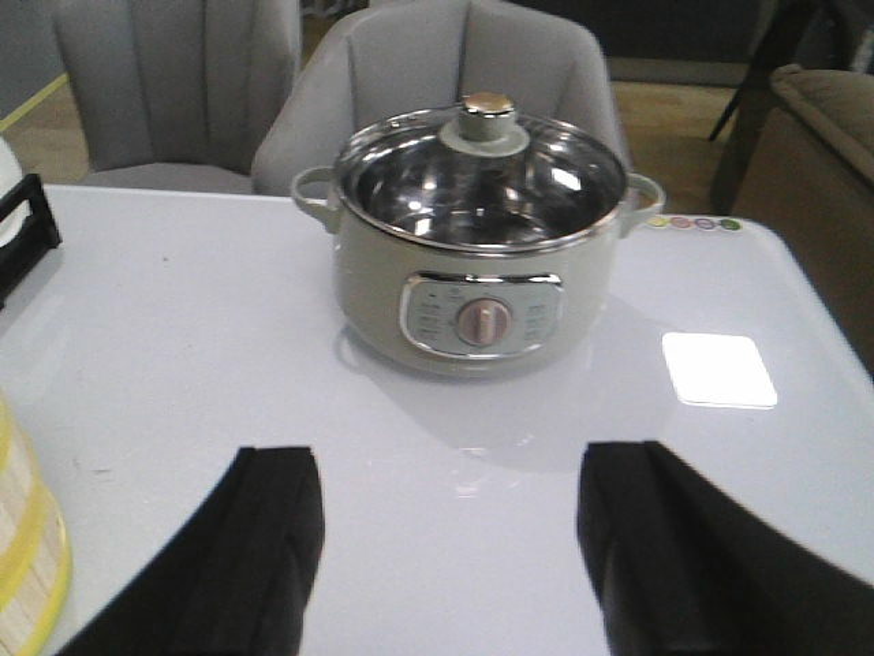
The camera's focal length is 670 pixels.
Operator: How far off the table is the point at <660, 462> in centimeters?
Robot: 32.1 centimeters
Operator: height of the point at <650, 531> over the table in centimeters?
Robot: 32.5 centimeters
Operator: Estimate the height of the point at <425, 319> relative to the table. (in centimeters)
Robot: 8.3 centimeters
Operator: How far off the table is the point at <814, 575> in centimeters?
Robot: 33.5 centimeters
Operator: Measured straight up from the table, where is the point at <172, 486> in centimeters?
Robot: 0.0 centimeters
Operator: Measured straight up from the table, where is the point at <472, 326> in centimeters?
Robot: 8.5 centimeters
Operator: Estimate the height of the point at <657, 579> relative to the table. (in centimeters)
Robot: 32.8 centimeters
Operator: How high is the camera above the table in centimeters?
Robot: 40.2 centimeters
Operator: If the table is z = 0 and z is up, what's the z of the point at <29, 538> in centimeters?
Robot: 6.8 centimeters
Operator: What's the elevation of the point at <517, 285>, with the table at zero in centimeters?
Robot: 11.6 centimeters
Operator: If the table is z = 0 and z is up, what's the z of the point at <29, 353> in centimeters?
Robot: 0.0 centimeters
